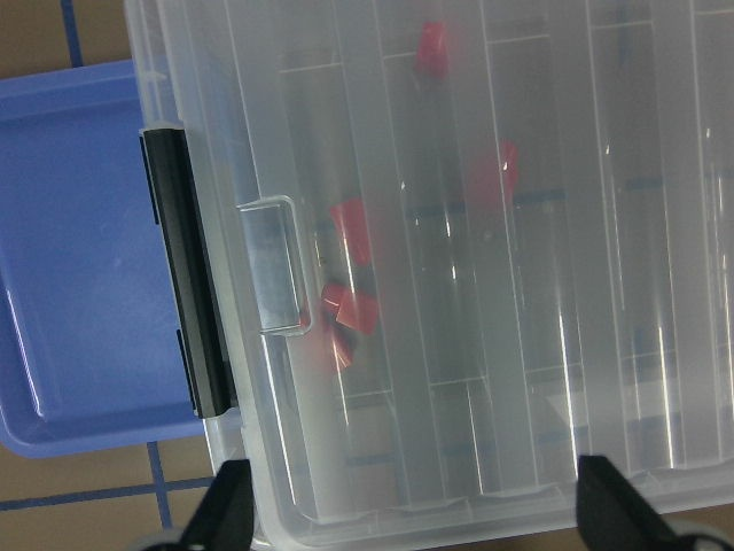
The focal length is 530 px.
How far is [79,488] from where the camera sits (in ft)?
1.74

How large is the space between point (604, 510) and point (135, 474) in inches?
20.28

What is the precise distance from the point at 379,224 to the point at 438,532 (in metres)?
0.17

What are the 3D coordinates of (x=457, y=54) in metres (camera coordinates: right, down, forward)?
(0.042, -0.108, 0.258)

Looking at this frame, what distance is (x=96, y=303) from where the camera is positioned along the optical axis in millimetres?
502

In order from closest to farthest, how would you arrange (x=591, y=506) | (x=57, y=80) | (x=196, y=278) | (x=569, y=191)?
(x=591, y=506)
(x=569, y=191)
(x=196, y=278)
(x=57, y=80)

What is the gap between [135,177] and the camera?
48.4cm

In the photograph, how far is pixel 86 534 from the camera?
539mm

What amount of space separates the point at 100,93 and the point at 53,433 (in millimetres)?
319

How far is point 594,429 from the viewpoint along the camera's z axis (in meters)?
0.28

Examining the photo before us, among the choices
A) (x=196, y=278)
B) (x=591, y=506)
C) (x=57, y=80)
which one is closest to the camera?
(x=591, y=506)

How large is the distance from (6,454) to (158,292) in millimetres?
228

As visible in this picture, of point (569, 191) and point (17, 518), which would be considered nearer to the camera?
point (569, 191)

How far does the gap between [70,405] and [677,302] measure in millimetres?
521

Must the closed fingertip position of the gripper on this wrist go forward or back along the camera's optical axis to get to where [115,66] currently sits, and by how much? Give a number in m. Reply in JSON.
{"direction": "forward", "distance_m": 0.285}

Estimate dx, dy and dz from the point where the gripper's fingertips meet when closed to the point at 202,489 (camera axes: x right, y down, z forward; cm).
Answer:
(-18.1, 15.5, 37.3)

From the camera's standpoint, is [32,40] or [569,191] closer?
[569,191]

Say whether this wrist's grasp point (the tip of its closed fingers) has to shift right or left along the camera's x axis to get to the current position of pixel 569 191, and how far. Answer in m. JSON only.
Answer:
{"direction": "right", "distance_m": 0.086}

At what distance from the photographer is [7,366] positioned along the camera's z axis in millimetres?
497

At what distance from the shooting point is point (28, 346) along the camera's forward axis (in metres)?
0.51

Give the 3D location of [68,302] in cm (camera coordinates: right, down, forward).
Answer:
(-28.4, 2.3, 50.1)

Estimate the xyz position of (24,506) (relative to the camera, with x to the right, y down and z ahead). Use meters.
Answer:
(-0.349, 0.231, 0.534)

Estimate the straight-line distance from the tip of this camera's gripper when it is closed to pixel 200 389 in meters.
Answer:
0.19

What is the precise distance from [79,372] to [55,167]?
0.19 meters

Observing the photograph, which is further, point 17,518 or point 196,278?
point 17,518

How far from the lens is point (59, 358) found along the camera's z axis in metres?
0.51

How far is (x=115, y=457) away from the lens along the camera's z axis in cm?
52.6
